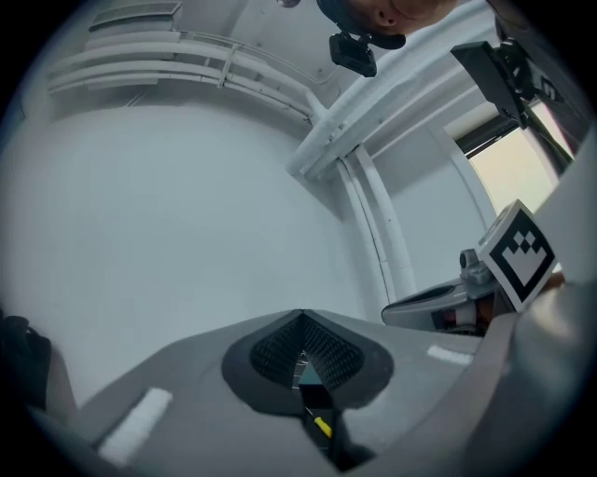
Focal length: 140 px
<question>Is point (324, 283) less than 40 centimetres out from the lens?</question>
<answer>No</answer>
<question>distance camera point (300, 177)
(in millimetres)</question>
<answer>Around 1169 millimetres</answer>
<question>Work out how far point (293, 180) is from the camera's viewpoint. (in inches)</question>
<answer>Around 43 inches</answer>
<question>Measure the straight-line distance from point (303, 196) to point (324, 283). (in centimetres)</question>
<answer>Around 70 centimetres</answer>
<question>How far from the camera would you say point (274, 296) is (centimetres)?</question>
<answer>Around 73 centimetres</answer>
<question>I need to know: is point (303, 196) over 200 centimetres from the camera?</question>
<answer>No</answer>
